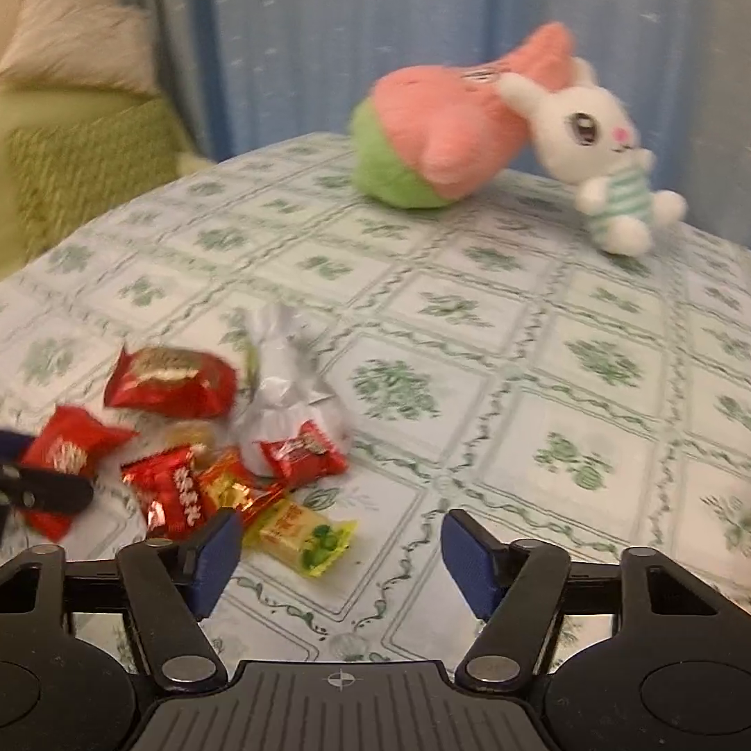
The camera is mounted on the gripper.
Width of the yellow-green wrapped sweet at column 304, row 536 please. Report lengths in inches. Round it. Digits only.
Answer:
1
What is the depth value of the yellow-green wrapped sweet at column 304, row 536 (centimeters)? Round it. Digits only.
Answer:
20
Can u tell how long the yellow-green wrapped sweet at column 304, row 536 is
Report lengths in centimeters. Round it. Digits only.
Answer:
4
